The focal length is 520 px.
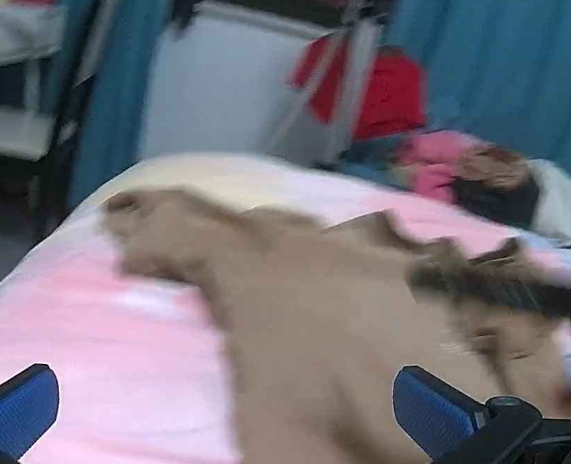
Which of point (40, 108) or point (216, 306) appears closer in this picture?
point (216, 306)

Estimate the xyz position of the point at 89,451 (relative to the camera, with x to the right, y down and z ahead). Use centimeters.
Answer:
(-10.8, 12.5, 26.5)

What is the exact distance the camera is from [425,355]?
44.6cm

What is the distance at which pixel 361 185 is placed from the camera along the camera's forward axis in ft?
2.562

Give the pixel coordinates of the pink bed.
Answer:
[96,318]

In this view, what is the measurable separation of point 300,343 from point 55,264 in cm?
22.4

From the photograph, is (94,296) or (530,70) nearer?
(94,296)

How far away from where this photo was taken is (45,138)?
1416mm

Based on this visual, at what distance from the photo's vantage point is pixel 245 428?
1.029 ft

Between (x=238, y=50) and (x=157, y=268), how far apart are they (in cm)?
155.1

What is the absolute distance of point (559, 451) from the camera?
3.16 inches

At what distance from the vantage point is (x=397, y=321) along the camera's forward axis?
477mm

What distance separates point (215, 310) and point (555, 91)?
6.022ft

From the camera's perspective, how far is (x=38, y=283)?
397 millimetres

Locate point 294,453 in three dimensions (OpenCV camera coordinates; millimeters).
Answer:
(8, 136, 305)

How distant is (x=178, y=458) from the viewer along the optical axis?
281 millimetres

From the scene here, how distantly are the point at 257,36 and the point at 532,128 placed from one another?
1.092m

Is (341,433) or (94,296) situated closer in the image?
(341,433)
